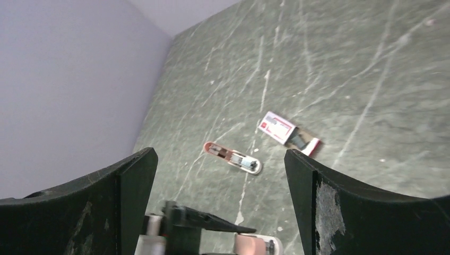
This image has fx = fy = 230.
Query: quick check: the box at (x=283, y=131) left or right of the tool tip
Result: Right.
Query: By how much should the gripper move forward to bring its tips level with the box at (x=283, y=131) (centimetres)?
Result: Roughly 17 cm.
